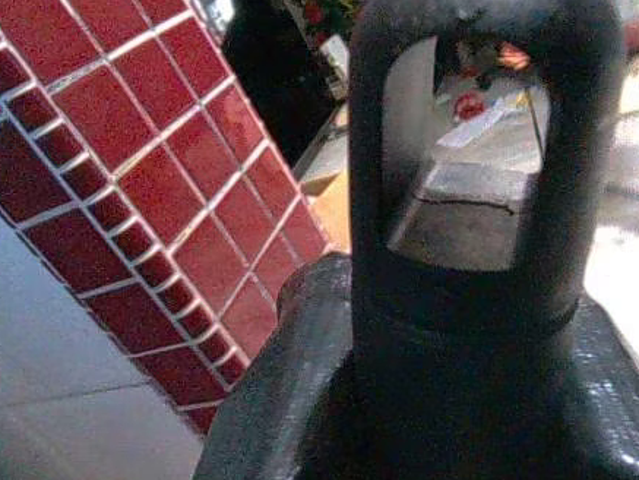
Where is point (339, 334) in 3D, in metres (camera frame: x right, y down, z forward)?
(0.002, 0.010, 0.066)

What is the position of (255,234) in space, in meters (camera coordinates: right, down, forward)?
(-0.042, -0.003, 0.405)

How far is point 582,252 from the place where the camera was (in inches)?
2.15

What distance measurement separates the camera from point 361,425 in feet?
0.208

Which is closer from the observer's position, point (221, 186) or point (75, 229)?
point (75, 229)

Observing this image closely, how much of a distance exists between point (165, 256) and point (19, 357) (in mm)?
177

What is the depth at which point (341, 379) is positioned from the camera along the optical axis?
62mm

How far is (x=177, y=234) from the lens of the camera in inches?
13.38

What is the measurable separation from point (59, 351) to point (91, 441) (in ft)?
0.368

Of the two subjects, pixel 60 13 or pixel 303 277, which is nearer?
pixel 303 277

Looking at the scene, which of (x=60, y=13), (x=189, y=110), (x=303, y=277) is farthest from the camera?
(x=189, y=110)

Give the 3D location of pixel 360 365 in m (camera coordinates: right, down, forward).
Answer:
(0.004, 0.013, 0.062)

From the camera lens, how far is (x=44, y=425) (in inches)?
19.54

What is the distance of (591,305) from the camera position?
0.069 m

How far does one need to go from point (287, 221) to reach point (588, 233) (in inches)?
15.48

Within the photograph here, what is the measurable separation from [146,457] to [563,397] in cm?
46.3

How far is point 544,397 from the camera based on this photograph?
0.192ft

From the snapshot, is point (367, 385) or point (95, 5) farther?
point (95, 5)

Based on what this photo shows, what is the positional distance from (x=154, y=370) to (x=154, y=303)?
0.061 metres

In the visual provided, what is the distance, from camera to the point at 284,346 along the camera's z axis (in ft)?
0.220

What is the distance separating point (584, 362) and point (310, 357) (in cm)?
2.9

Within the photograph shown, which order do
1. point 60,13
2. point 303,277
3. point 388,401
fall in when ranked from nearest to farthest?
point 388,401
point 303,277
point 60,13

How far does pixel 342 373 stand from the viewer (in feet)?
0.205
